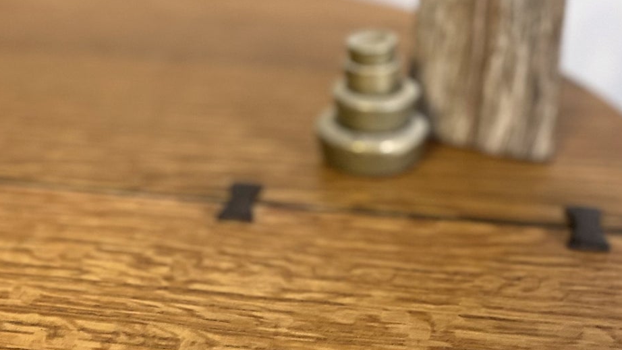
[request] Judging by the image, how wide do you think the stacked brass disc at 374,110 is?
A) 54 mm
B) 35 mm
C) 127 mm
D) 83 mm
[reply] A) 54 mm
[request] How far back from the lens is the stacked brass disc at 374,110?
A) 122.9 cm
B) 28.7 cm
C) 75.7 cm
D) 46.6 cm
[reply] C) 75.7 cm
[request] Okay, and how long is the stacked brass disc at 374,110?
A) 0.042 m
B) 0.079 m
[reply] B) 0.079 m
